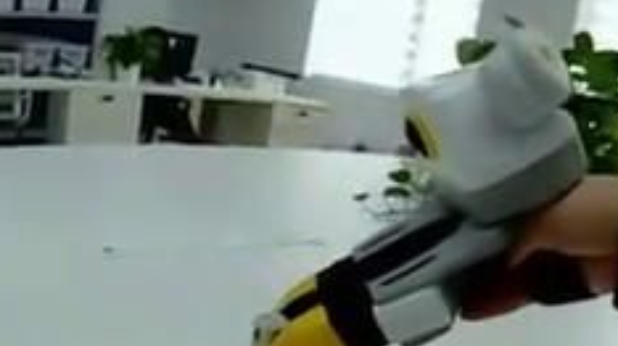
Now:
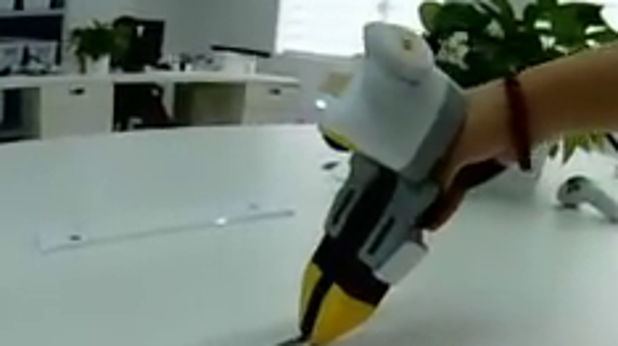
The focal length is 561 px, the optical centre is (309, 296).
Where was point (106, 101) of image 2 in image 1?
[134, 111]
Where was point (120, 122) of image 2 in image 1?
[145, 133]
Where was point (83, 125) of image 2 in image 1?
[109, 133]
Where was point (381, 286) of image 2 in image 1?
moved
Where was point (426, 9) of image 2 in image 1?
[464, 46]
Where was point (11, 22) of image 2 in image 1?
[45, 23]
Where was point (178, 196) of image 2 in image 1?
[210, 215]
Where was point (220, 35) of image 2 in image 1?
[251, 54]
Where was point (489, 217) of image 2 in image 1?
hidden
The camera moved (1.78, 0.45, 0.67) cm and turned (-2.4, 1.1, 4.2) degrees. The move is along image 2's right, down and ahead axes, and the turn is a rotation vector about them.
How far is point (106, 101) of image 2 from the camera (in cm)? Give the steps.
Same point in image 1: (134, 111)
Lens distortion: too large to triangulate
Estimated depth ~ 269.6 cm
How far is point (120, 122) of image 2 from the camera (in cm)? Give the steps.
Same point in image 1: (145, 133)
Lens distortion: too large to triangulate
Estimated depth ~ 356.4 cm
